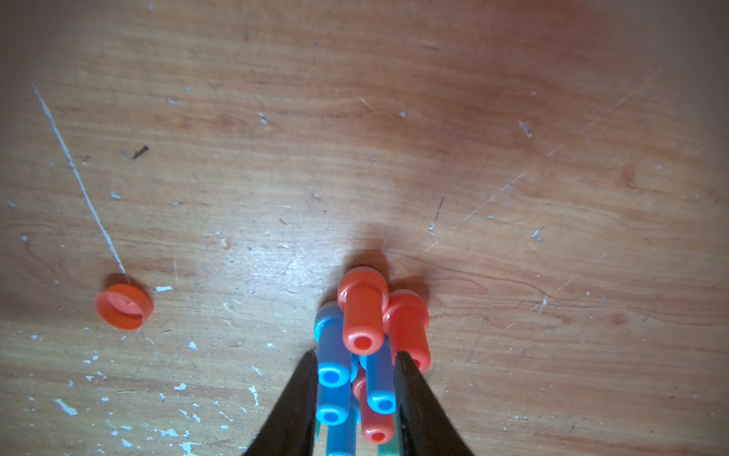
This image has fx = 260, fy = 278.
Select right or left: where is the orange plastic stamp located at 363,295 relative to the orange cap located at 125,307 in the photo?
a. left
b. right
b. right
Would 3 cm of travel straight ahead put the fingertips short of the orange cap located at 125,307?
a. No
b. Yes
b. Yes
